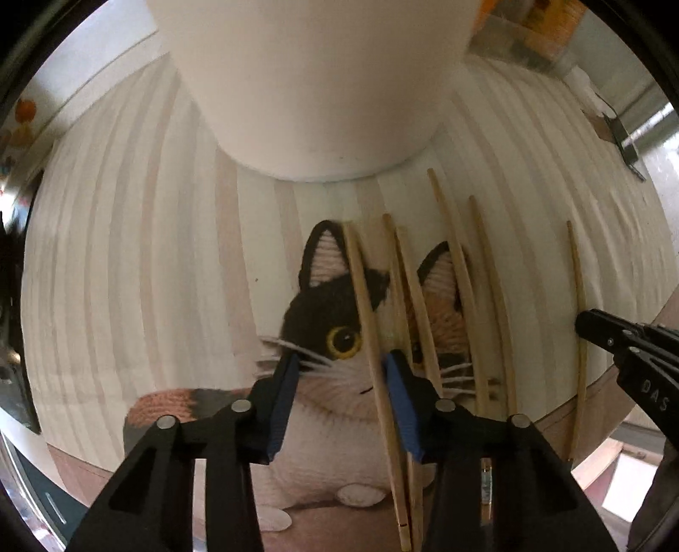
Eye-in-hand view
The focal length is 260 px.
Prompt: Say the depth of the spot at pixel (146, 166). Answer in a sentence.
Response: It's roughly 14.4 centimeters from the lens.

Prompt: The spot at pixel (390, 359): less than 6.3 centimeters from camera?
Response: no

Prompt: the depth at the spot at pixel (479, 168)? Answer in a sentence.
Response: Its depth is about 14.2 centimeters.

Prompt: Work out how far the spot at pixel (184, 158) is from the camera's viewpoint. Tell me briefly.
Response: 14.4 centimeters from the camera.

Prompt: I'd like the distance from the camera to the spot at pixel (539, 373). Answer in a sentence.
Response: I'd say 12.4 centimeters.

Prompt: the depth at the spot at pixel (385, 265)? Tell me briefly.
Response: Around 13.4 centimeters.

Prompt: the depth at the spot at pixel (201, 348)? Answer in a sentence.
Response: The camera is 12.7 centimeters from the spot at pixel (201, 348).

